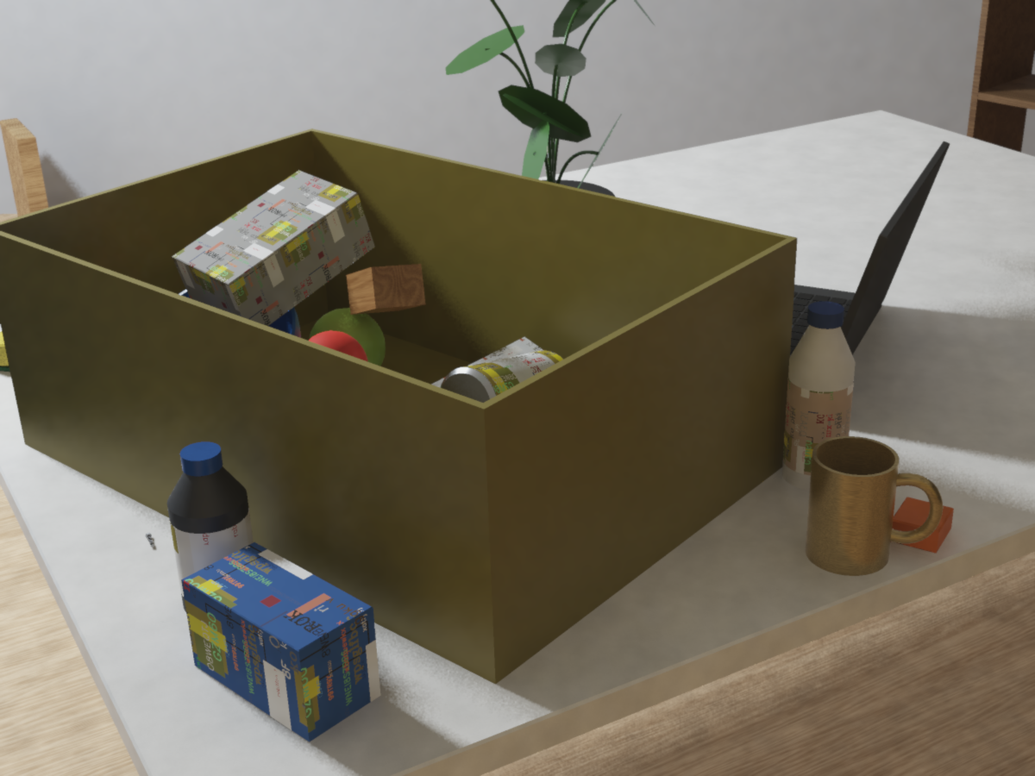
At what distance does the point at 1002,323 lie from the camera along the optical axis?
154.7cm

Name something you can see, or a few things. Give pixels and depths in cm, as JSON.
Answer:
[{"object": "bottle", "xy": [817, 391], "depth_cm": 118.9}, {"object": "block", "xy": [916, 517], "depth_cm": 114.4}]

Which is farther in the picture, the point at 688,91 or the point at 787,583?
the point at 688,91

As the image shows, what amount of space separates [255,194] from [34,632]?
1082mm

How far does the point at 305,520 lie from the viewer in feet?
3.546

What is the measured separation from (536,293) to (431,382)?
0.150 m

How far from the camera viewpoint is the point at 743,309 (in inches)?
44.70

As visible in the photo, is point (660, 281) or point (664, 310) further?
point (660, 281)

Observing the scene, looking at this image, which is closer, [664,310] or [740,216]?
[664,310]

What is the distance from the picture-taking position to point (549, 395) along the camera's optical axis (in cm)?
95.5

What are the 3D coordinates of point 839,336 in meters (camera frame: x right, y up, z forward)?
(0.273, 0.043, 1.184)

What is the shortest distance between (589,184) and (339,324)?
37.8 cm

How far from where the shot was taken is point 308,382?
101.5 centimetres

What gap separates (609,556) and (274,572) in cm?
25.5

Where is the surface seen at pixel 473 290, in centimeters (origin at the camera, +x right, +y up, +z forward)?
(-4.5, 10.1, 144.2)

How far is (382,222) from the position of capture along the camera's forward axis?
58.93 inches

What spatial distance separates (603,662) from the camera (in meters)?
1.017

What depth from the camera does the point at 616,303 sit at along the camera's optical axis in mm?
1323
